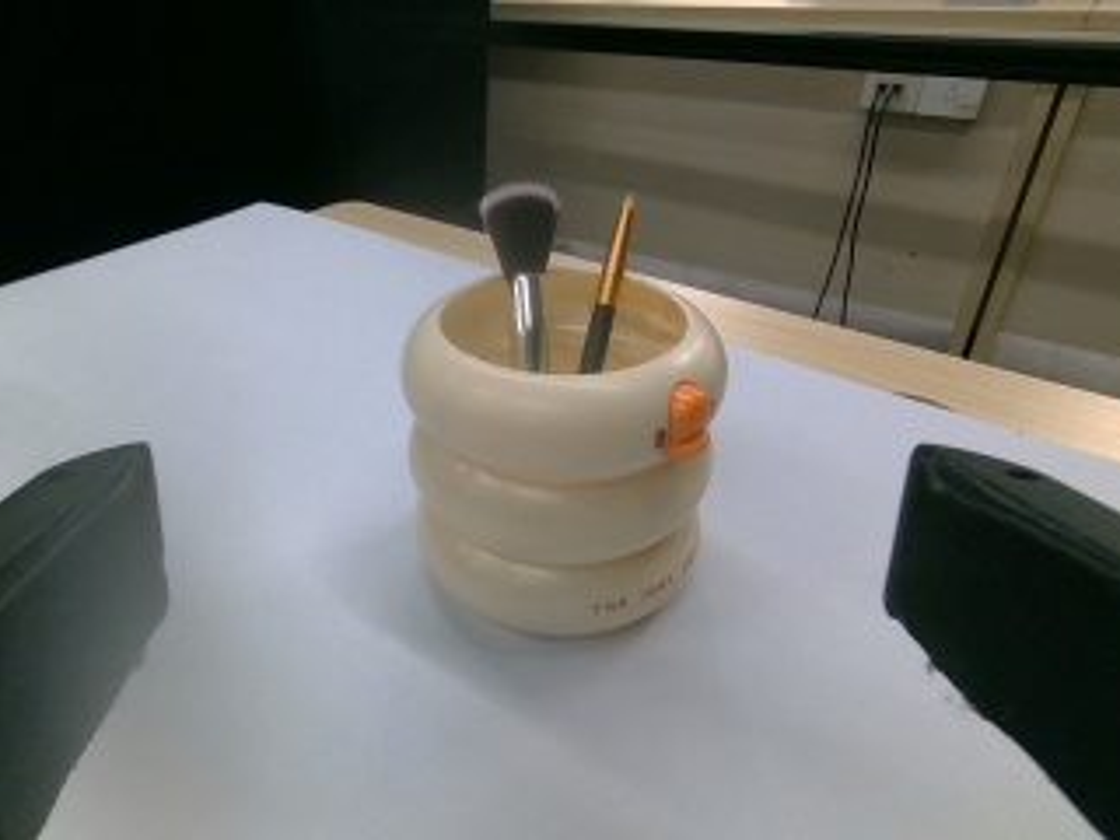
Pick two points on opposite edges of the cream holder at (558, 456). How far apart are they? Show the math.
Actual size ≈ 12.6 cm
Edge pixels: (565, 274), (565, 635)
Size in pixels = 635 - 274 = 361 px
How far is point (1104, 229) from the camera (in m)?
1.18
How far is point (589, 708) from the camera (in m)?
0.24
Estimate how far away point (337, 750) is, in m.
0.23
